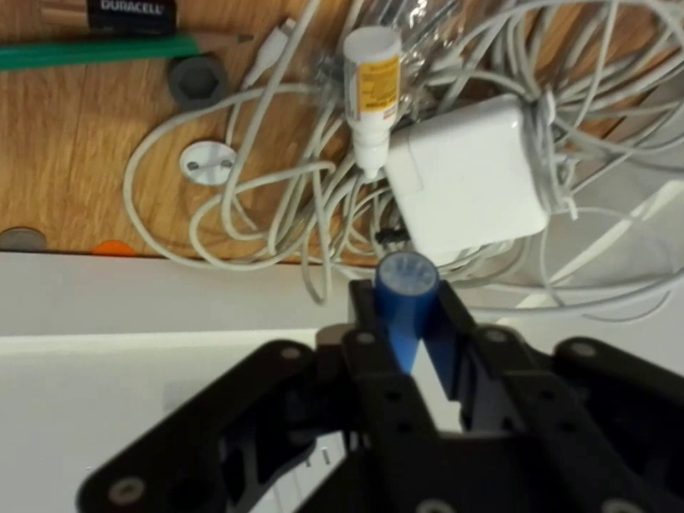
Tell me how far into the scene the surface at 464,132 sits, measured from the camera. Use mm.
279
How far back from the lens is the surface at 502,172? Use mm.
287
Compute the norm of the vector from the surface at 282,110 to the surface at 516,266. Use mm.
209
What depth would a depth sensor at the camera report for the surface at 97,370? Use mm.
275
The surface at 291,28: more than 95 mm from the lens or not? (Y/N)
Y
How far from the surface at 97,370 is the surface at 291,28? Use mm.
202
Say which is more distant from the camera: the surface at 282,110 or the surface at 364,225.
surface at 364,225
